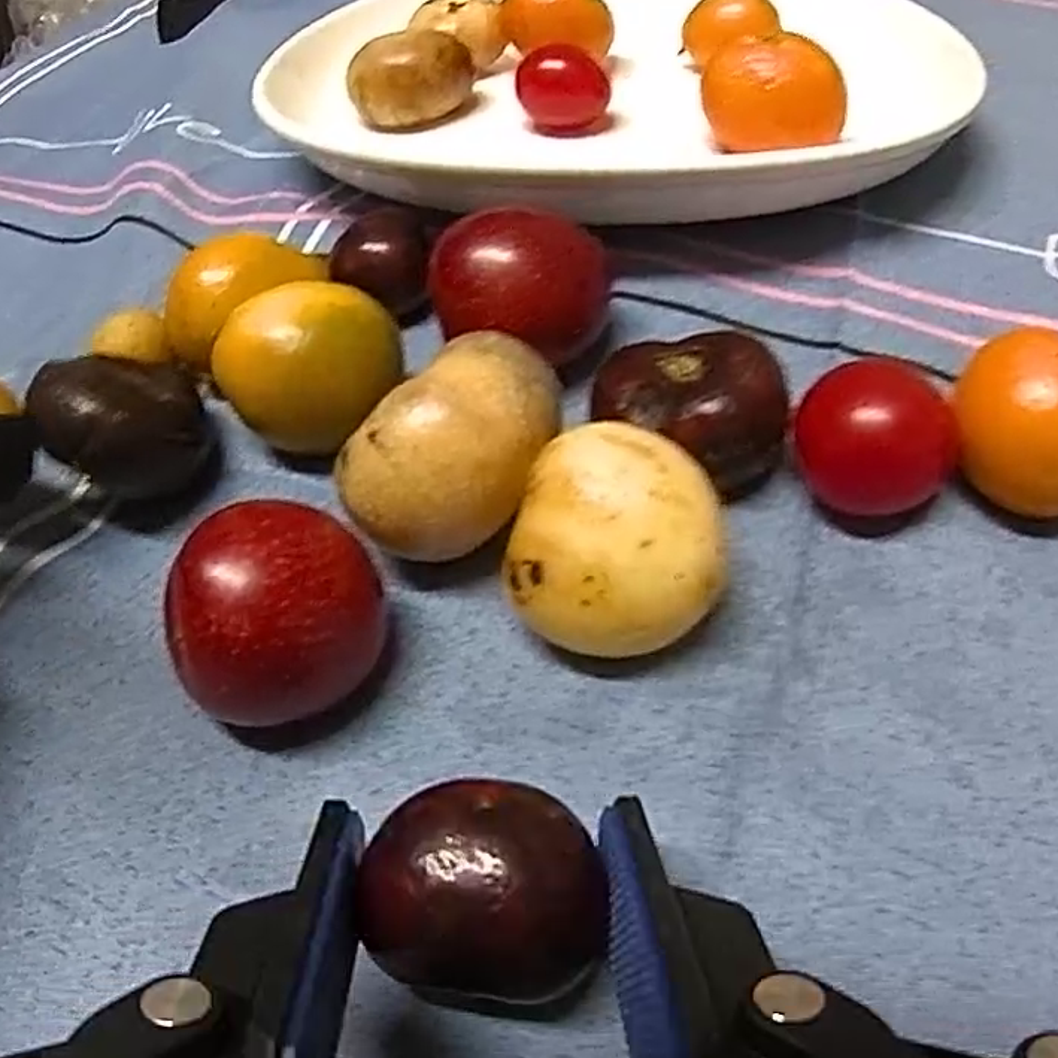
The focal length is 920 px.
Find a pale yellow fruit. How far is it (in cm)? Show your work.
Position in the image: (618, 554)
Edge pixels: (588, 654), (658, 434)
Size in the image = sqrt((658 - 588)^2 + (654 - 434)^2) = 231 px
Actual size: about 3.7 cm
Distance = focal length * actual size / size in the image = 920 * 3.7 / 231 = 14.7 cm
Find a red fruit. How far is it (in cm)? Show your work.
Position in the image: (278, 621)
Edge pixels: (261, 500), (289, 724)
Size in the image = sqrt((289 - 261)^2 + (724 - 500)^2) = 226 px
Actual size: about 3.6 cm
Distance = focal length * actual size / size in the image = 920 * 3.6 / 226 = 14.7 cm
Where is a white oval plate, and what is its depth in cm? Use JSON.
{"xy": [916, 82], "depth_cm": 26.1}
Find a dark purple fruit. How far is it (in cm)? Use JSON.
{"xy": [478, 884], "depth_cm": 10.4}
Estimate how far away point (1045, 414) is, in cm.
14.6
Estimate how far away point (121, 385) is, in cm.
18.0
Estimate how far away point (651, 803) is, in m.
0.140
